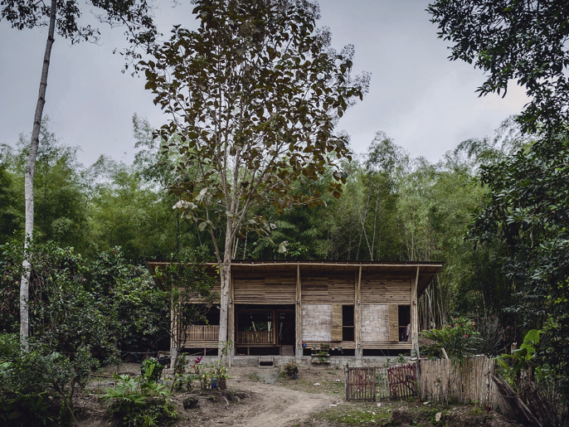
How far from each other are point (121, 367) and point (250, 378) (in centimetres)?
502

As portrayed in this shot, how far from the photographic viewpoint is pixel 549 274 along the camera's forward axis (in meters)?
5.20

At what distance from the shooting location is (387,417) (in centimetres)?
804

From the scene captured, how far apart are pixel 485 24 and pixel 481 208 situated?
3224mm

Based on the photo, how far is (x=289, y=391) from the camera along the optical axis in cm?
1164

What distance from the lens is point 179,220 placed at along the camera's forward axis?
19.9 m

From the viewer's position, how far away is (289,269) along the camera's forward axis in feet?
54.7

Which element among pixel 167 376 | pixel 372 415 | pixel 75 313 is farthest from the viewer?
pixel 167 376

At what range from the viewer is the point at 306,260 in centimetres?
1602

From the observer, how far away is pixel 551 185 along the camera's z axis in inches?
203

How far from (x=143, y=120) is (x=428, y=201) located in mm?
13772

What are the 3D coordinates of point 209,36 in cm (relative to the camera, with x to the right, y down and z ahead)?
(-158, -373, 915)

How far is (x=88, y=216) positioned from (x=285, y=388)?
38.8ft

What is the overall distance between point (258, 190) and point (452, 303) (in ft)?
51.3

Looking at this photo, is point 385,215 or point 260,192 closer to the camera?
point 260,192

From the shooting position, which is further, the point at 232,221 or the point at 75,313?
the point at 232,221

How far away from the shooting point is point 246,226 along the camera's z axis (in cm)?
970

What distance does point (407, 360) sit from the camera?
1556 cm

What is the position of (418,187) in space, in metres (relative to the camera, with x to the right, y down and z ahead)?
(6.45, -1.24, 20.65)

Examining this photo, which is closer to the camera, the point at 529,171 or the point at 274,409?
the point at 529,171

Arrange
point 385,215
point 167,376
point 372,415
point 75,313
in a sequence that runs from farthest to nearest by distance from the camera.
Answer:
point 385,215 > point 167,376 > point 372,415 > point 75,313

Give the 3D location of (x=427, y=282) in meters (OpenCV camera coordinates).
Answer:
(6.00, 2.89, 17.98)

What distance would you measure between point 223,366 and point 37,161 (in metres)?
12.7
